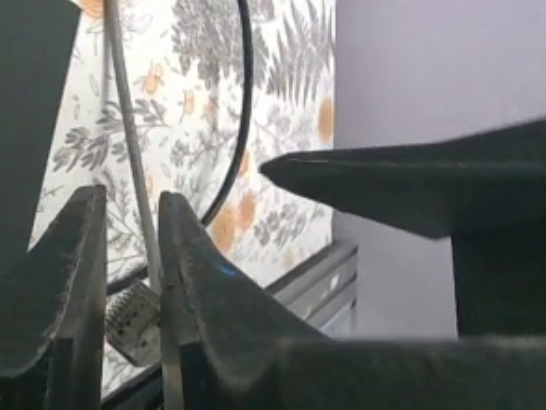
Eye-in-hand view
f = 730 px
Estimate the camera's range to pixel (x=528, y=222).
Answer:
Approximately 8.9 inches.
What is the distance between the camera and pixel (x=243, y=71)?
Answer:
Looks like 21.1 inches.
What's the z-distance of pixel (x=224, y=209) from the camera?
Answer:
20.8 inches from the camera.
